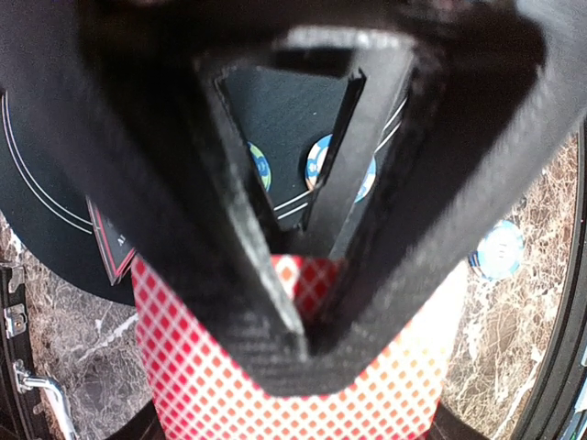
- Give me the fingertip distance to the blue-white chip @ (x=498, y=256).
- 6.4 inches
